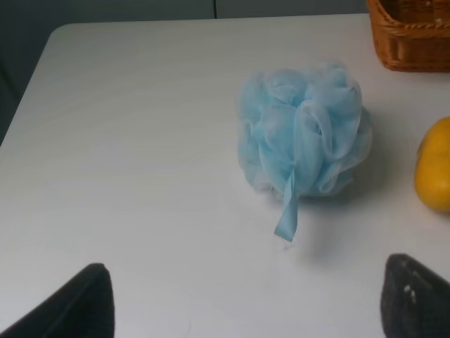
How much lateral travel brings the tool tip in line with the blue bath pouf? (in cm)

Right: 6.5 cm.

